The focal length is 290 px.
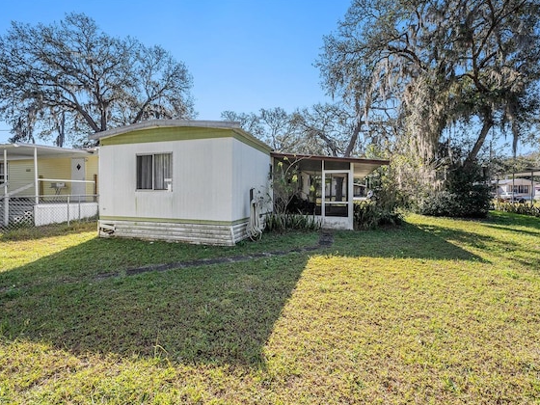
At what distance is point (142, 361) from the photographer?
257 cm

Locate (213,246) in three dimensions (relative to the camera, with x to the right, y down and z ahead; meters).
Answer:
(-1.41, 1.10, 7.26)

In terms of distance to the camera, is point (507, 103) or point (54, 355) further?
point (507, 103)

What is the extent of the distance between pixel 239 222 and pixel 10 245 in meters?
5.77

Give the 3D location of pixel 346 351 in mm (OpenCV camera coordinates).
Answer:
(735, 1430, 2810)

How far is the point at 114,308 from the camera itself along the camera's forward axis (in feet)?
11.9

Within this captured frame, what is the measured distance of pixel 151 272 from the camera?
5.16 meters

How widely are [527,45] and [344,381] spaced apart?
15117 millimetres

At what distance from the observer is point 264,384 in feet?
7.68

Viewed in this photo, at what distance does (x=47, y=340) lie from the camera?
286 centimetres

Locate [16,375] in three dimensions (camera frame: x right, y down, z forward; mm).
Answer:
(-2061, 1410, 2339)

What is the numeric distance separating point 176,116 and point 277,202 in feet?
48.4

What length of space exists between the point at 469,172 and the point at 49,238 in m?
18.0

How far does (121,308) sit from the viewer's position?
3.64 metres

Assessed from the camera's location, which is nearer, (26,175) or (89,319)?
(89,319)

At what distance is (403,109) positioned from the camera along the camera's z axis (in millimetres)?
15825

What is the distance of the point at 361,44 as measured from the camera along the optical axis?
15.3 m

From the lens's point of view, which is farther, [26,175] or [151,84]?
[151,84]

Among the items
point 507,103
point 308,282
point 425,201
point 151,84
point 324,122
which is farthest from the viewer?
point 324,122

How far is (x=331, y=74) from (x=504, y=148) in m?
9.77

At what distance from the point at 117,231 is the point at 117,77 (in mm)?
15349

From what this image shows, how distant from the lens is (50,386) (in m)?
2.24

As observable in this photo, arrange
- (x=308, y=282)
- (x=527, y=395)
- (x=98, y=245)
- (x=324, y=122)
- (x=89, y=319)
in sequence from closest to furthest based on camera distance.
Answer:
(x=527, y=395), (x=89, y=319), (x=308, y=282), (x=98, y=245), (x=324, y=122)
